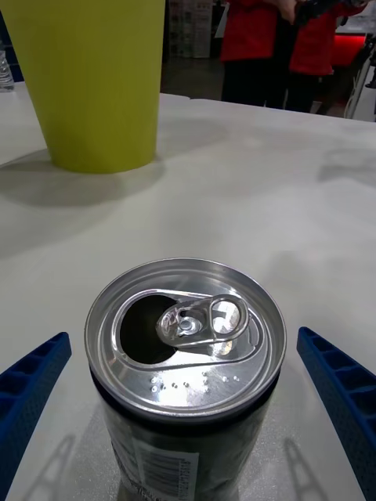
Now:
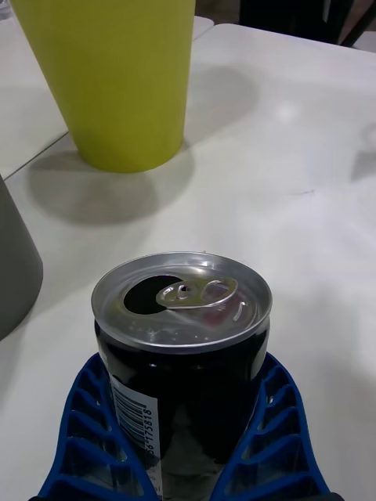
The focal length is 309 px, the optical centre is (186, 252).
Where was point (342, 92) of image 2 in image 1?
[302, 134]
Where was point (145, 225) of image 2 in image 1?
[108, 207]
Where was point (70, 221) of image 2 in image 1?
[29, 203]
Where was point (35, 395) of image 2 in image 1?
out of view
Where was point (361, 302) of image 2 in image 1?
[343, 266]
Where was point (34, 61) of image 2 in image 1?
[25, 111]
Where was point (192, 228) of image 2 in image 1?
[158, 210]
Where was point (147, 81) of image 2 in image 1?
[118, 72]
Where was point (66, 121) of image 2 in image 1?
[40, 120]
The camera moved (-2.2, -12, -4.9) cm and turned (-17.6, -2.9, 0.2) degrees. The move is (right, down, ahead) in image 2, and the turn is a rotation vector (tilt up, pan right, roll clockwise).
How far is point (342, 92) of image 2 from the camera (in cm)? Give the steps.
Match in image 1: (302, 134)
Lens distortion: small
Corrected for the turn = (302, 134) rotated by (17.6, 2.9, -0.2) degrees = (345, 1)
Shift in y = 1 - 92 = -91 px
Pixels from centre = 1 - 252 = -251 px
Depth = (focal length * move down - pixels from centre * move ahead) / shift = (309 * (-12) - (-251) * (-4.9)) / (-91) = (-3708 - 1229.9) / (-91) = -4937.9 / (-91) = 54.3 cm
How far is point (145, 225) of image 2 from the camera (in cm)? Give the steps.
Match in image 1: (108, 207)
Lens distortion: small
Corrected for the turn = (108, 207) rotated by (17.6, 2.9, -0.2) degrees = (117, 104)
Shift in y = 104 - 225 = -121 px
Pixels from centre = 104 - 252 = -148 px
Depth = (focal length * move down - pixels from centre * move ahead) / shift = (309 * (-12) - (-148) * (-4.9)) / (-121) = (-3708 - 725.2) / (-121) = -4433.2 / (-121) = 36.6 cm
